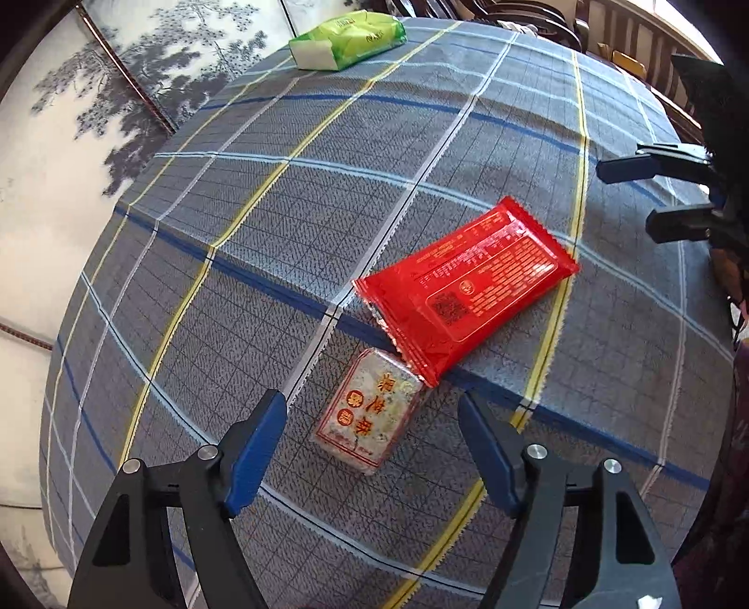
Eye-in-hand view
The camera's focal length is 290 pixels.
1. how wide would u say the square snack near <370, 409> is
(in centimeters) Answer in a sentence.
My estimate is 3.2 centimeters.
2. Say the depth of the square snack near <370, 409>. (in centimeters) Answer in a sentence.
It's roughly 11.3 centimeters from the lens.
